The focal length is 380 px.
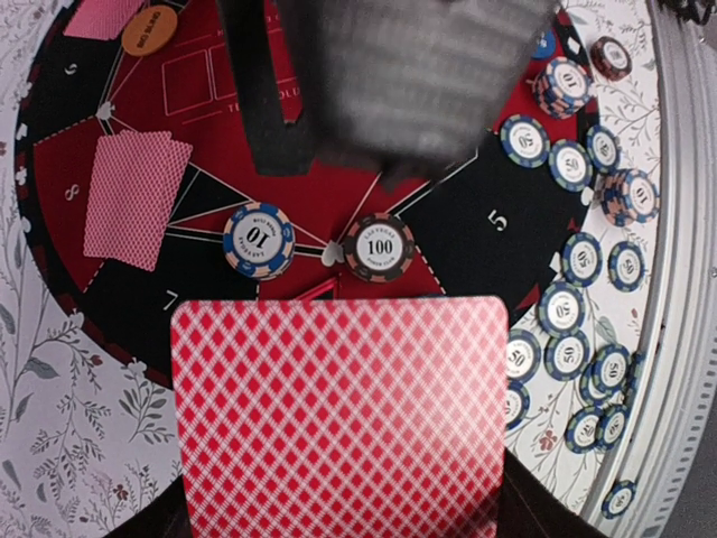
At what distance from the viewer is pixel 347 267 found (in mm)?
226

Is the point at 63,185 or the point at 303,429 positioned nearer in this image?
the point at 303,429

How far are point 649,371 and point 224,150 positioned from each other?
1.203 feet

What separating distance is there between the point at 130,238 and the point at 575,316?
0.309 m

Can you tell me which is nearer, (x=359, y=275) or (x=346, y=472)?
(x=346, y=472)

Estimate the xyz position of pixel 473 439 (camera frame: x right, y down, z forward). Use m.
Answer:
(0.023, 0.035, 0.068)

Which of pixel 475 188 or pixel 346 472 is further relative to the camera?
pixel 475 188

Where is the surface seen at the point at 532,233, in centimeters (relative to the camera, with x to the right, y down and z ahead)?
(12.0, -2.0, 24.0)

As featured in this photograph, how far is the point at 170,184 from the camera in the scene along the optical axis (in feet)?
0.747

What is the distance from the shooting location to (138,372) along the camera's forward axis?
0.222 m

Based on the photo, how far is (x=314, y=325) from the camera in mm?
64

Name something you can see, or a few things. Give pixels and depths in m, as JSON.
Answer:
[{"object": "orange button", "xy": [149, 28], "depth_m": 0.227}]

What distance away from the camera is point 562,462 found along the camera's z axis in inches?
9.36

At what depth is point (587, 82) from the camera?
0.222m

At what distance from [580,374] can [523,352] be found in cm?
5.8

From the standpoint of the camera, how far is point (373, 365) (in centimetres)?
6.5

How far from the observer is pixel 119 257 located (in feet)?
0.735

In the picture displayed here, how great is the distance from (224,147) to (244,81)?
15.1 centimetres
